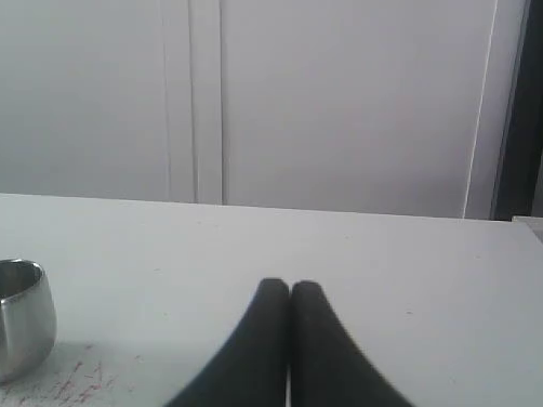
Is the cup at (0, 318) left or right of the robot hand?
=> The lateral correction needed for the cup at (0, 318) is to the left.
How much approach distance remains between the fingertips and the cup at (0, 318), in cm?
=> To be level with the cup at (0, 318), the gripper must still advance 23.0 cm.
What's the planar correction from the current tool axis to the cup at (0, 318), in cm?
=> The alignment correction needed for the cup at (0, 318) in the end effector's frame is 20.7 cm left and 16.1 cm down.
